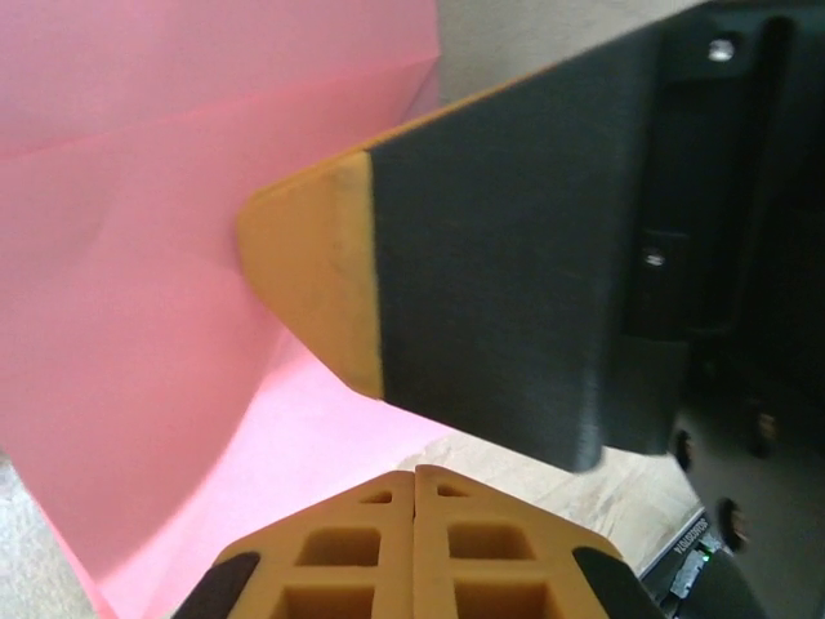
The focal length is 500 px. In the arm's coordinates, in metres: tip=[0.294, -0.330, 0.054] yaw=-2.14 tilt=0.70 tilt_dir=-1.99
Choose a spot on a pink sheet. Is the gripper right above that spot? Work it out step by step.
Pink sheet: pixel (170, 422)
Going straight down, the gripper lands at: (313, 407)
Gap right in the picture ≈ -0.031 m
Gap up in the picture ≈ 0.008 m (measured parallel to the ground, though from here the point appears below the landing spot)
Picture right, in the arm's axes = (cos(yaw), sin(yaw)) = (cos(-2.14), sin(-2.14)) = (-0.539, -0.842)
Picture up, in the arm's axes = (-sin(yaw), cos(yaw)) = (0.842, -0.539)
Move = gap right * picture right + gap up * picture up = -0.031 * (-0.539, -0.842) + 0.008 * (0.842, -0.539) = (0.023, 0.022) m
Goal = tip + move = (0.294, -0.330) + (0.023, 0.022) = (0.317, -0.308) m
Length of the move = sqrt(0.023^2 + 0.022^2) = 0.032 m
Lined up (within 0.02 m)? 0.032 >= 0.02, so no
